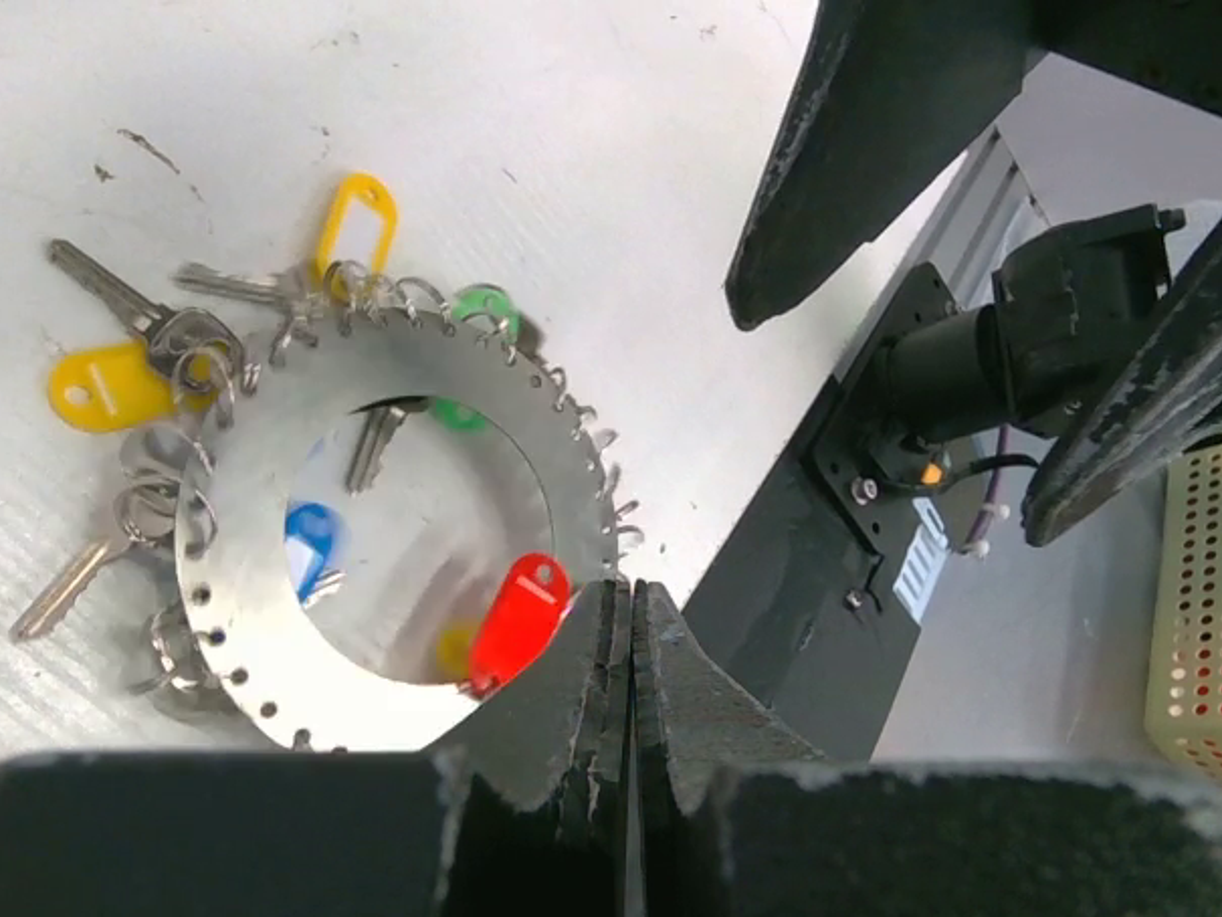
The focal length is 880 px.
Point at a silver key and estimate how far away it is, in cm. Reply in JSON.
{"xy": [122, 536], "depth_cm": 22.6}
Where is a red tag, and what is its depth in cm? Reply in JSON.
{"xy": [526, 610], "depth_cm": 27.2}
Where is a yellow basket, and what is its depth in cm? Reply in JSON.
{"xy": [1216, 615], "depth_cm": 64.2}
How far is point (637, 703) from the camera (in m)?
0.09
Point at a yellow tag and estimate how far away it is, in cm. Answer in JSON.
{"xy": [360, 227], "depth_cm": 29.3}
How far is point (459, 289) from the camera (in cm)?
31.4
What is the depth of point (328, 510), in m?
0.26
